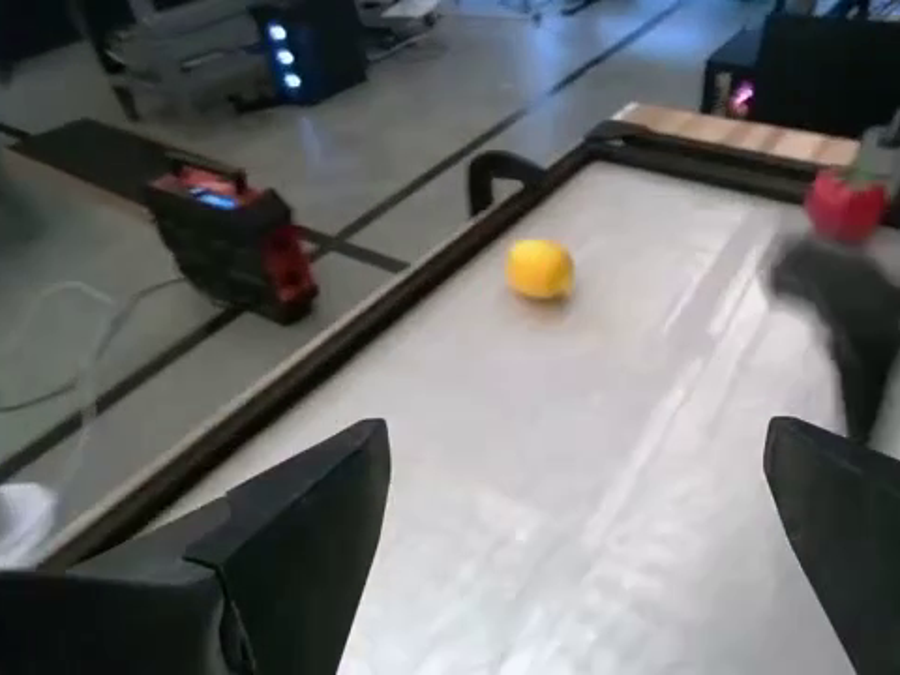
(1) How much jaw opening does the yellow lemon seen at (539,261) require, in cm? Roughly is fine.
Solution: 6 centimetres.
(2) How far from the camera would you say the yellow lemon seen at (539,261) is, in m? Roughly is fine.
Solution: 0.52 metres.
